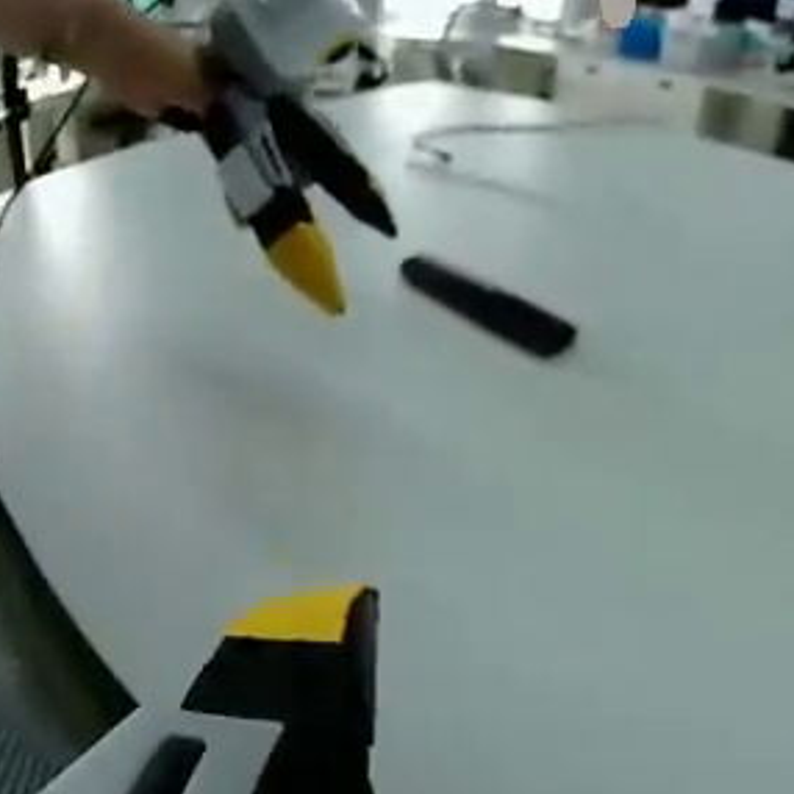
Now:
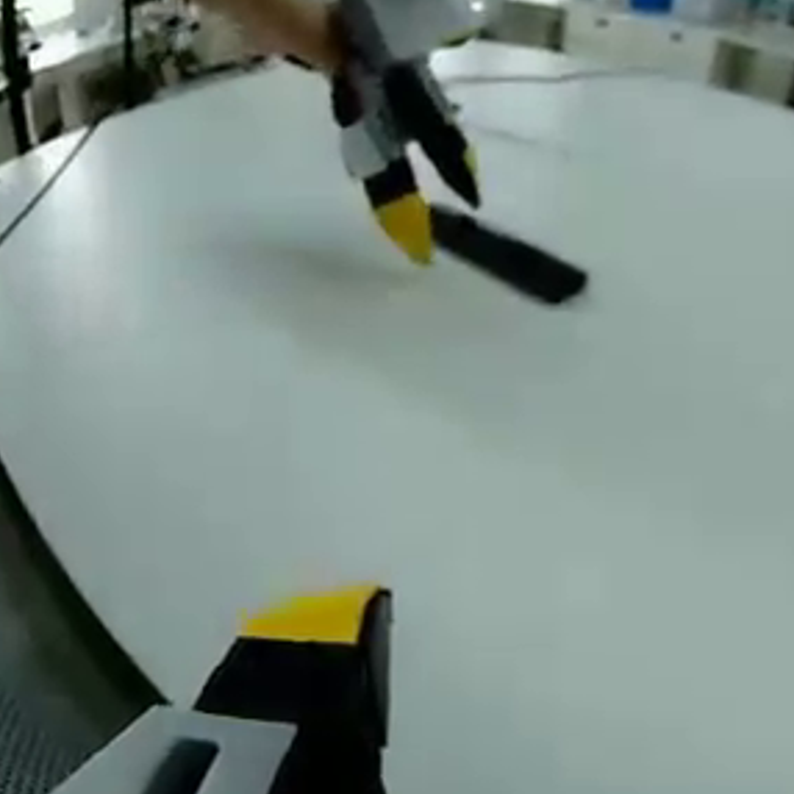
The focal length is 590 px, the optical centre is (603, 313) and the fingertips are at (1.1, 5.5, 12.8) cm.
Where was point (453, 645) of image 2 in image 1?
[445, 672]
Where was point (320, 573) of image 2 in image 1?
[306, 583]
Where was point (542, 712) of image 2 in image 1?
[533, 732]
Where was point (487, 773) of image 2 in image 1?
[478, 787]
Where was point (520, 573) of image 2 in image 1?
[510, 604]
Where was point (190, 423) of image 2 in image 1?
[179, 455]
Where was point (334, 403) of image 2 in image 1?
[325, 444]
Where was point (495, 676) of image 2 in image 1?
[486, 697]
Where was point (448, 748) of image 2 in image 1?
[439, 762]
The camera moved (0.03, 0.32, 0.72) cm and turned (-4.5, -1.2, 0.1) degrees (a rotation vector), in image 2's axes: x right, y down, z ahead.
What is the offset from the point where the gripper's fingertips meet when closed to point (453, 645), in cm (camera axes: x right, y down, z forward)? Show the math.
Same point in image 1: (445, 672)
Lens distortion: too large to triangulate
Estimated depth ≈ 17.6 cm
Right of the camera ≈ -5.2 cm
Down from the camera ≈ 11.5 cm
Offset = (right, down, depth) - fingertips = (-5.2, 11.5, 17.6) - (1.1, 5.5, 12.8) = (-6.3, 6.0, 4.8) cm
Would closing now pinch that exact spot? no
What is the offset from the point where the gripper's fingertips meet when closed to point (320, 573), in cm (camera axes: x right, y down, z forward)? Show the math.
Same point in image 1: (306, 583)
Lens distortion: too large to triangulate
Estimated depth ≈ 18.8 cm
Right of the camera ≈ -10.6 cm
Down from the camera ≈ 9.8 cm
Offset = (right, down, depth) - fingertips = (-10.6, 9.8, 18.8) - (1.1, 5.5, 12.8) = (-11.7, 4.3, 6.0) cm
Would closing now pinch that exact spot? no
